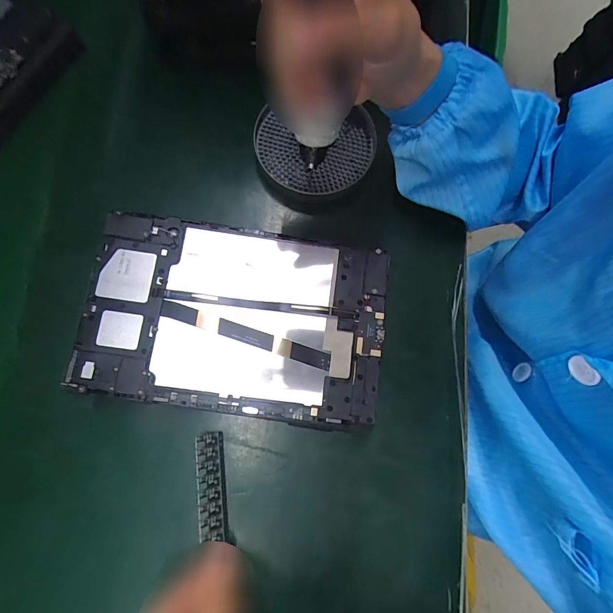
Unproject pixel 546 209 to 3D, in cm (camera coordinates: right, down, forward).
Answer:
(20.4, -8.3, 31.3)

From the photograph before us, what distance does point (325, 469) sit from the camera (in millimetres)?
309

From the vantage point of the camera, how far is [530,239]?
32.5 cm

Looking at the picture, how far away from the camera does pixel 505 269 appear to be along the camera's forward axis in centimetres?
35.8

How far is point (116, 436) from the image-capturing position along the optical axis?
29.3 cm

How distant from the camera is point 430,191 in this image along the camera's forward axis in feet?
1.004

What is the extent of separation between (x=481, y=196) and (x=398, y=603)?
334 mm

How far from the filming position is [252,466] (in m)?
0.304

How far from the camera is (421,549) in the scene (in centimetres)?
29.7

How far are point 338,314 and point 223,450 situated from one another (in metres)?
0.146

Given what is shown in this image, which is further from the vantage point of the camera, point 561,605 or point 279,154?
point 279,154

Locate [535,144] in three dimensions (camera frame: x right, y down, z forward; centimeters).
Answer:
(19.3, -13.7, 31.1)

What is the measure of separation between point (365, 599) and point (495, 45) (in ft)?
2.183

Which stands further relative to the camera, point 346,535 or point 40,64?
point 40,64

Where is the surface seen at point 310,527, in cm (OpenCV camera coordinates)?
(0.3, 18.0, 30.0)

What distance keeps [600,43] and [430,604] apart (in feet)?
4.348

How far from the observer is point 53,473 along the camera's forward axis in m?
0.287

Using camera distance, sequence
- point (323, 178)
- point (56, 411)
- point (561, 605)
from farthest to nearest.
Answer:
point (323, 178), point (56, 411), point (561, 605)

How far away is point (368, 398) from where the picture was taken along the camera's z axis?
292mm

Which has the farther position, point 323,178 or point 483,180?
point 323,178

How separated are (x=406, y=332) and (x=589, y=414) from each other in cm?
14.6

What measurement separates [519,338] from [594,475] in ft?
0.358

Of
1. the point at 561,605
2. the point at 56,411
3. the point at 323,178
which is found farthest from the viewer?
the point at 323,178
